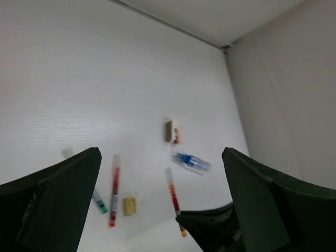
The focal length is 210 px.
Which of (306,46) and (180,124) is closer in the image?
(180,124)

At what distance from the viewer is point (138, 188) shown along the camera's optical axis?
17.77 inches

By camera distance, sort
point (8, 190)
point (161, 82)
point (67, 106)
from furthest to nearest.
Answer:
point (161, 82)
point (67, 106)
point (8, 190)

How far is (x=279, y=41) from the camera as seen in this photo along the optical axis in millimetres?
823

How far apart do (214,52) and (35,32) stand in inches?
26.23

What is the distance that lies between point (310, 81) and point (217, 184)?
0.515 m

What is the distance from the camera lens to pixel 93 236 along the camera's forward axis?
0.365 meters

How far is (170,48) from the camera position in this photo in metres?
0.657

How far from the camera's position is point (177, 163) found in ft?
1.807

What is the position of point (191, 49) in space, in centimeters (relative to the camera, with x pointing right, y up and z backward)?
(8.1, 28.7, -74.2)

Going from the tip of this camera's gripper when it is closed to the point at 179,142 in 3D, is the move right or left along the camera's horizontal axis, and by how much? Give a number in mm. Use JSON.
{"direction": "right", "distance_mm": 32}

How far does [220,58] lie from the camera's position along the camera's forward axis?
2.896 ft

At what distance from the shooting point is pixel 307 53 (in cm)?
75.2

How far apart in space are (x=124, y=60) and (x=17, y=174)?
33.7 cm

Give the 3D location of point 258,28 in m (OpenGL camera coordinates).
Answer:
(0.368, 0.414, -0.840)

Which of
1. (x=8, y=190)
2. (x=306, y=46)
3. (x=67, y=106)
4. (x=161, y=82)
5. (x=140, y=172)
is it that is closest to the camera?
(x=8, y=190)

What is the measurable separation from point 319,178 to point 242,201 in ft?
2.682

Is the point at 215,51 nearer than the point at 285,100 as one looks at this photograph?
No

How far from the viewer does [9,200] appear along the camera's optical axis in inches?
2.59

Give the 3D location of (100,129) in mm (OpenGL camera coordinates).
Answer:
(-143, -1, -425)

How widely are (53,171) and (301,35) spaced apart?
0.940 metres

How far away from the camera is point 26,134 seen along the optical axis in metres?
0.333

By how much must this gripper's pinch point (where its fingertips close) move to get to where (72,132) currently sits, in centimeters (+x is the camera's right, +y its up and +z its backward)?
(-17.7, 0.9, -23.5)

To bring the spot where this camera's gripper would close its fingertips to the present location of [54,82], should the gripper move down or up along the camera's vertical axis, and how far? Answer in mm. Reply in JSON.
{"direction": "up", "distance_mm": 104}

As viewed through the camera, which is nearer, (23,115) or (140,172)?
(23,115)

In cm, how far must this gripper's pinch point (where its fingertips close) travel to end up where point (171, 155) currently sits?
39.9

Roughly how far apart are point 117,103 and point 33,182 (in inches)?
15.71
